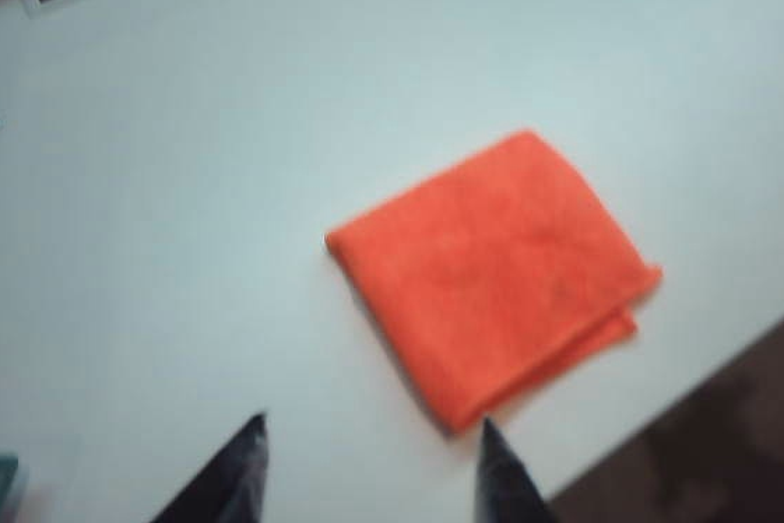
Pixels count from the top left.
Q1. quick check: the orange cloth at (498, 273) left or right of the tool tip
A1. Right

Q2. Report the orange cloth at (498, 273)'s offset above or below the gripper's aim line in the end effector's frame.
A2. Down 14.5 cm

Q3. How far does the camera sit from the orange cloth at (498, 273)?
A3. Approximately 37.4 cm

